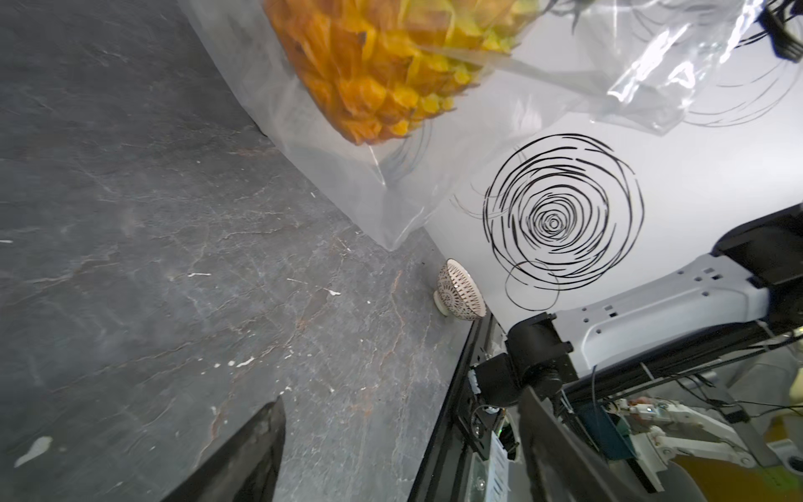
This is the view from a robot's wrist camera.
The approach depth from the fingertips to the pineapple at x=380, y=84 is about 0.082 metres.
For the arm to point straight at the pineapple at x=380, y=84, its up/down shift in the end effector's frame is 0.095 metres up.
